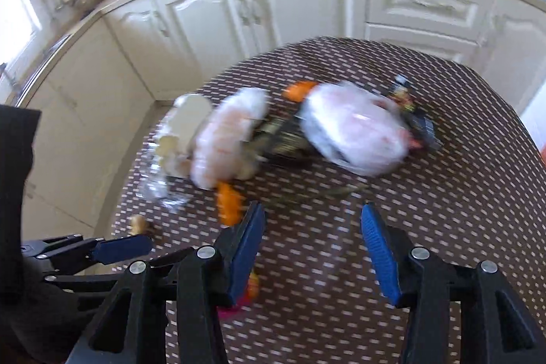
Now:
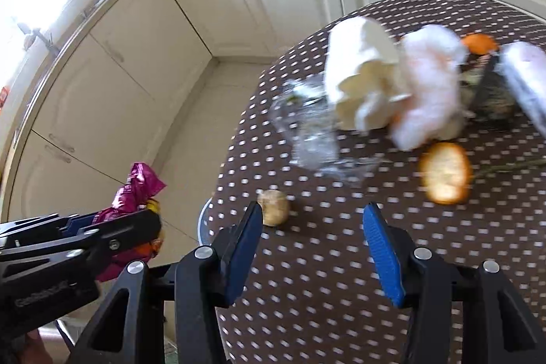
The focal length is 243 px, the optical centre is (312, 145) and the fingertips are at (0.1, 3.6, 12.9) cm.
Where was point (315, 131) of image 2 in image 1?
[155, 176]
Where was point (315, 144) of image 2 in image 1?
[153, 185]
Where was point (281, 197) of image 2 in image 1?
[141, 219]
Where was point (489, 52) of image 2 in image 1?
[306, 98]
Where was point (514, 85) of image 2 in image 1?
[309, 126]
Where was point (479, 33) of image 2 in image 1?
[308, 81]
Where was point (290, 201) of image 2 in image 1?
[148, 222]
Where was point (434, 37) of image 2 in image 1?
[241, 99]
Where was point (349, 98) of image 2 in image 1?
[162, 156]
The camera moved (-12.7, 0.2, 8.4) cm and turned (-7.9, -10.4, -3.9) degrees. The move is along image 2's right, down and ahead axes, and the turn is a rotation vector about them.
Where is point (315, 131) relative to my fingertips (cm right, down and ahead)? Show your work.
Match in image 1: (155, 176)
Lens distortion: too large to triangulate
Depth ≈ 16.5 cm
Right of the camera = (x − centre x) × depth / focal length = (315 − 312) × 16.5 / 243 = 0.2 cm
Down from the camera = (y − centre y) × depth / focal length = (131 − 145) × 16.5 / 243 = -1.0 cm
Offset = (right, down, depth) − fingertips = (0.2, -1.0, 16.5) − (0.1, 3.6, 12.9) = (0.1, -4.6, 3.6) cm
Between the fingers? no
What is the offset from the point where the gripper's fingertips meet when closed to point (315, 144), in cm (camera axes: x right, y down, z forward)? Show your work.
Match in image 1: (153, 185)
Lens distortion: too large to triangulate
Depth ≈ 16.6 cm
Right of the camera = (x − centre x) × depth / focal length = (315 − 312) × 16.6 / 243 = 0.2 cm
Down from the camera = (y − centre y) × depth / focal length = (144 − 145) × 16.6 / 243 = -0.1 cm
Offset = (right, down, depth) − fingertips = (0.2, -0.1, 16.6) − (0.1, 3.6, 12.9) = (0.1, -3.7, 3.7) cm
Between the fingers? no
